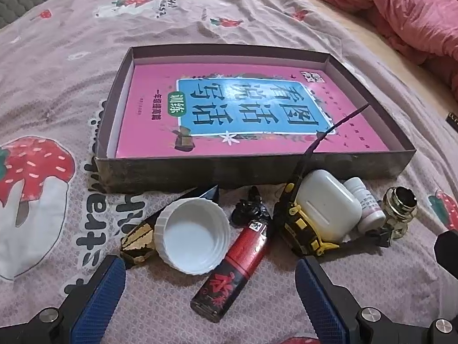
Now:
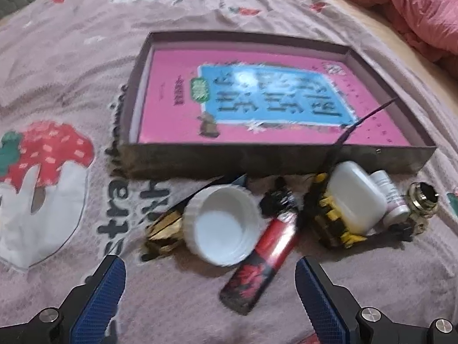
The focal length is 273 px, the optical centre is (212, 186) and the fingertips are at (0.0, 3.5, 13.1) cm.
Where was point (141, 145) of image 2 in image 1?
[116, 160]
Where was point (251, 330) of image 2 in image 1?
[223, 336]
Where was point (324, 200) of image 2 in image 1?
[293, 209]
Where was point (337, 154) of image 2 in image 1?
[306, 163]
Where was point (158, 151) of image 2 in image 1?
[134, 166]
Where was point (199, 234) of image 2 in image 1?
[168, 245]
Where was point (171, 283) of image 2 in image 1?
[144, 292]
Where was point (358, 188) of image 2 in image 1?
[331, 195]
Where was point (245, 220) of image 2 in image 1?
[216, 231]
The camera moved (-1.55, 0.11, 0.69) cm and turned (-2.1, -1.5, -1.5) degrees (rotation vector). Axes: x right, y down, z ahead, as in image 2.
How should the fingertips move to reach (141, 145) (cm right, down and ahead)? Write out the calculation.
Match in image 1: (116, 160)
Lens distortion: too large to triangulate
Depth ≈ 18.1 cm
Right of the camera ≈ -4.9 cm
Down from the camera ≈ -2.8 cm
From the fingertips = (right, down, depth) − fingertips = (-4.9, -2.8, 18.1) − (0.0, 3.5, 13.1) = (-4.9, -6.3, 5.0) cm
Between the fingers? no
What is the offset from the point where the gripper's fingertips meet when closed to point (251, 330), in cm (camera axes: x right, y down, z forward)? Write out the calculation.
Match in image 1: (223, 336)
Lens distortion: too large to triangulate
Depth ≈ 14.9 cm
Right of the camera ≈ 2.4 cm
Down from the camera ≈ 8.7 cm
From the fingertips = (right, down, depth) − fingertips = (2.4, 8.7, 14.9) − (0.0, 3.5, 13.1) = (2.4, 5.2, 1.8) cm
Between the fingers? no
